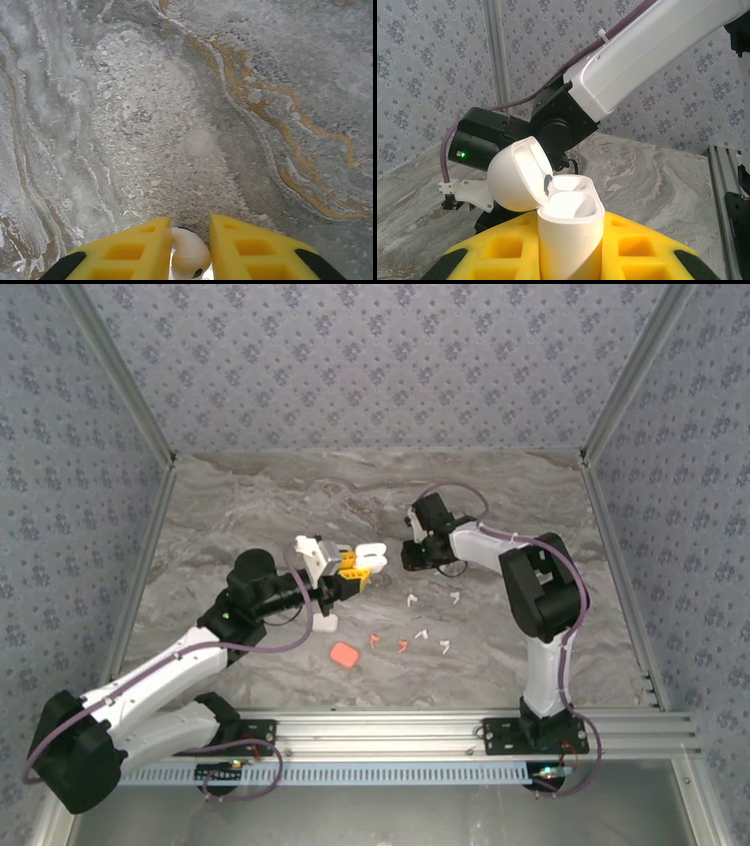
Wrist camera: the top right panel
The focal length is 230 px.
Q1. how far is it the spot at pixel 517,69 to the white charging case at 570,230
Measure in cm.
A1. ~83.0 centimetres

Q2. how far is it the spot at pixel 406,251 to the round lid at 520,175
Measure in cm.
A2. ~43.1 centimetres

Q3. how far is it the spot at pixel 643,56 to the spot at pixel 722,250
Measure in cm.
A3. ~36.5 centimetres

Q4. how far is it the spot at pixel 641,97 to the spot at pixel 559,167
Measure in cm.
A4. ~50.4 centimetres

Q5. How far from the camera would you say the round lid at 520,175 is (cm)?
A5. ~6.3 centimetres

